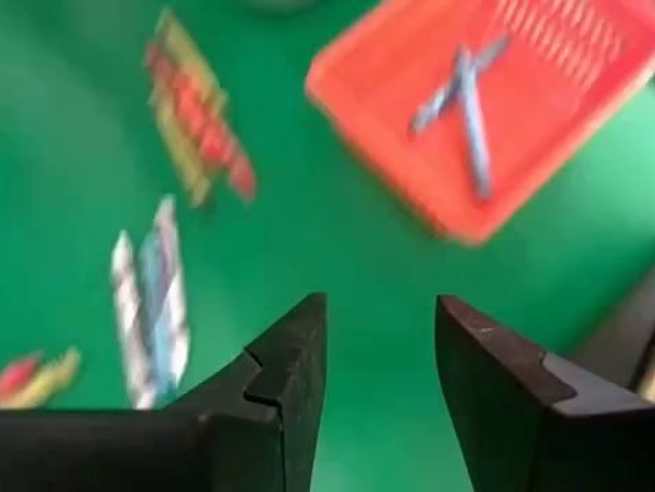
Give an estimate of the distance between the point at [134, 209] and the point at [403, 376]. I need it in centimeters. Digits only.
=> 17.7
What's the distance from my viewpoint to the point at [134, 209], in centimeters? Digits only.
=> 26.0
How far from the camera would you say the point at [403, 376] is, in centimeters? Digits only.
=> 23.0
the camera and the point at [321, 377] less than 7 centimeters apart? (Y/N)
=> N.
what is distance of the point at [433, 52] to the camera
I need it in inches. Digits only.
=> 10.5
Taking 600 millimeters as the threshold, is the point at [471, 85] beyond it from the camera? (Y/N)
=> N.
